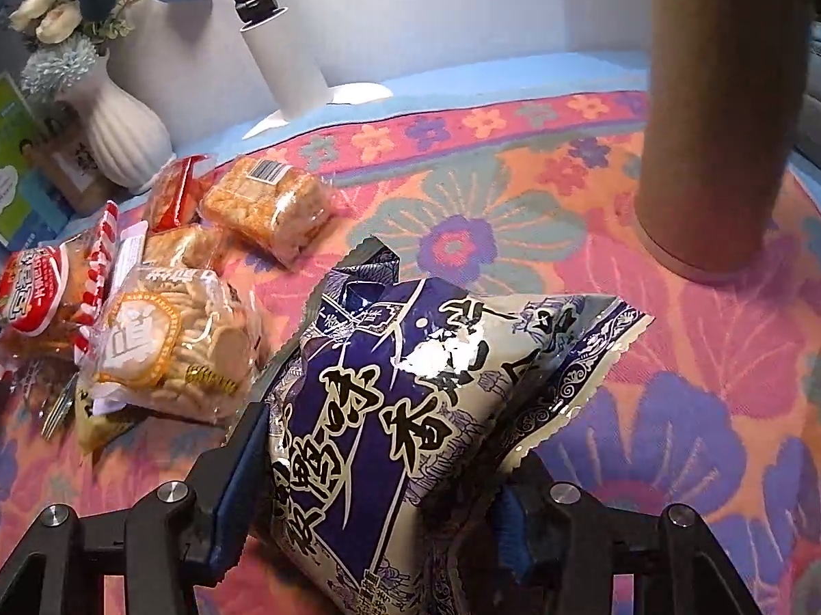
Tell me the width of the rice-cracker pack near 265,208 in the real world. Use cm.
5.1 centimeters
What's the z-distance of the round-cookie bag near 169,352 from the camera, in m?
0.162 meters
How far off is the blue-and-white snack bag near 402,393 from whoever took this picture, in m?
0.082 meters
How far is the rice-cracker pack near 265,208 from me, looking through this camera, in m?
0.226 meters
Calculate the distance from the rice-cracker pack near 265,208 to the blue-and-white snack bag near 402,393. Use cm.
17.2 centimeters
